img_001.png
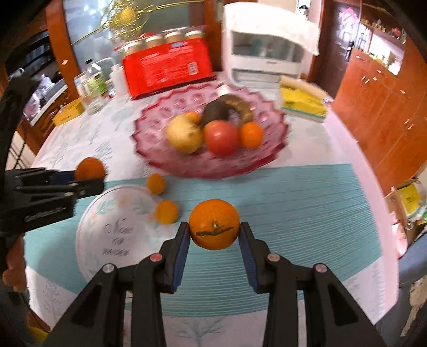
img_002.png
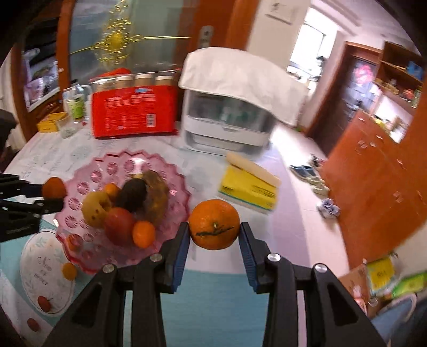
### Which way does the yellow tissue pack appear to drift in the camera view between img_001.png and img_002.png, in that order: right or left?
Left

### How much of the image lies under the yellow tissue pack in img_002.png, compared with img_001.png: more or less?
Less

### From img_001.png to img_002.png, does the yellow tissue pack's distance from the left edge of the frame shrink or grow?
Shrink

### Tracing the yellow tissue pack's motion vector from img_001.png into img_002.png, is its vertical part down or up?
Down

